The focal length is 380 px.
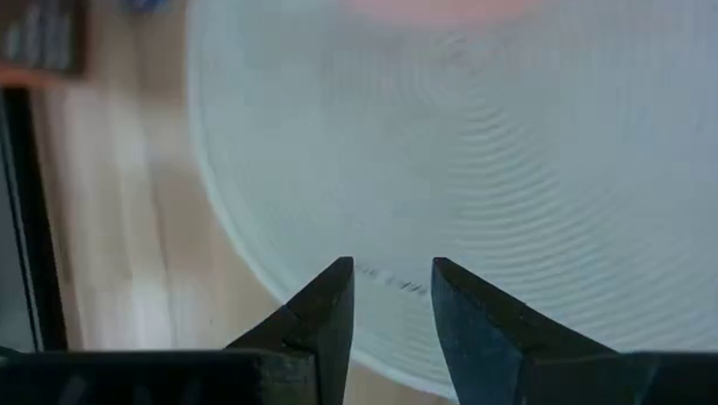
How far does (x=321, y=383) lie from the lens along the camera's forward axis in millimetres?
60

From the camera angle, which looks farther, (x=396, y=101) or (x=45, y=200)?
(x=45, y=200)

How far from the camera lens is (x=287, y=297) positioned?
257mm

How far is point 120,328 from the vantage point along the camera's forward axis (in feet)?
1.073

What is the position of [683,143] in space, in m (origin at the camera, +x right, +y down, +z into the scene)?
(0.150, -0.027, 0.172)

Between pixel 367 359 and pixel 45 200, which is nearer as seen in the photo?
pixel 367 359

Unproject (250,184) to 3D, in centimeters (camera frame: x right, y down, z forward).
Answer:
(-7.4, -1.2, 25.6)

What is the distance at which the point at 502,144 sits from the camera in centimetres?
19.7

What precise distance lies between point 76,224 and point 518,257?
0.360 meters

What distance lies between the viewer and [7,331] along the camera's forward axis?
1.171 ft

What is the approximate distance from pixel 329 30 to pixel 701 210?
0.690ft

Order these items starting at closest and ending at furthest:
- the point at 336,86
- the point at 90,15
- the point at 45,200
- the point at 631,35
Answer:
1. the point at 631,35
2. the point at 336,86
3. the point at 90,15
4. the point at 45,200

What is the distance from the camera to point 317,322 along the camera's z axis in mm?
66

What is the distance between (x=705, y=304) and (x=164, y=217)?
13.28 inches

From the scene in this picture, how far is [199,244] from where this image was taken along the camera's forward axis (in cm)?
28.1

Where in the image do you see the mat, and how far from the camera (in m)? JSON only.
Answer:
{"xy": [472, 169], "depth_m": 0.204}

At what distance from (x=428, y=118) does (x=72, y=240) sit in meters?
0.331

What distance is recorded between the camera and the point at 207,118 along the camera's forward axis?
0.261 metres
